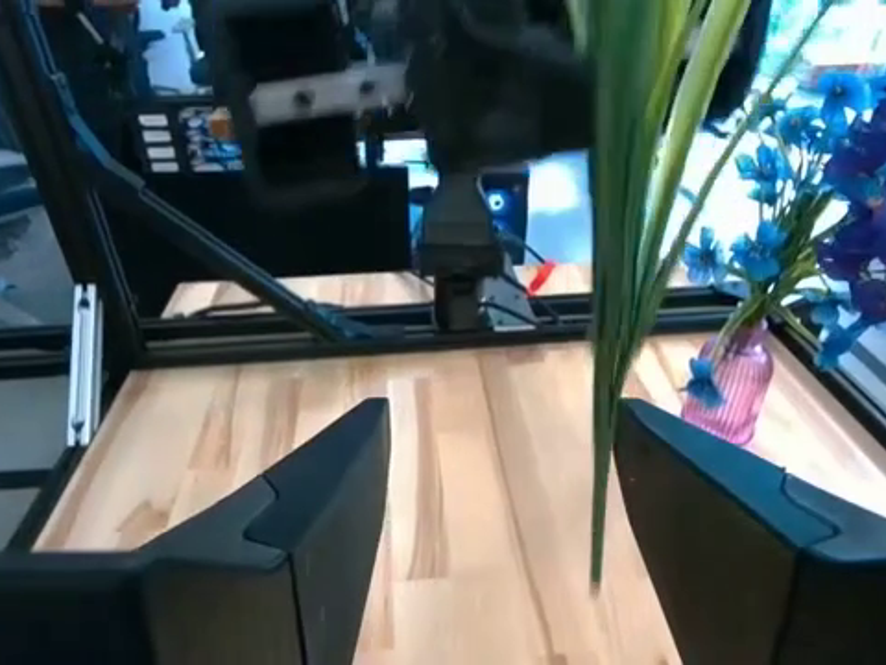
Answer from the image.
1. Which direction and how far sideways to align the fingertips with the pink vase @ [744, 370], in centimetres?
right by 22.4 cm
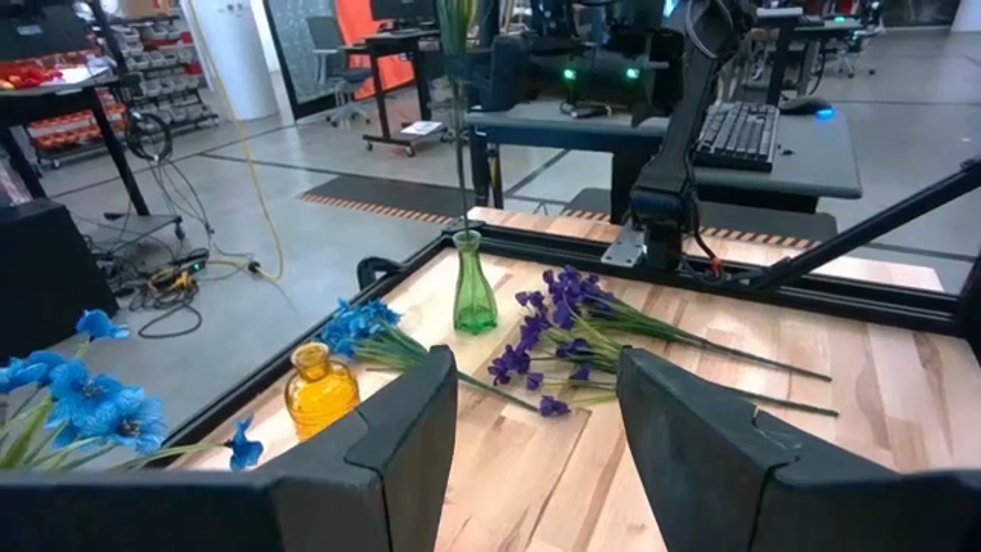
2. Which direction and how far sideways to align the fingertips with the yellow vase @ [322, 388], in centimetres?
left by 16.4 cm
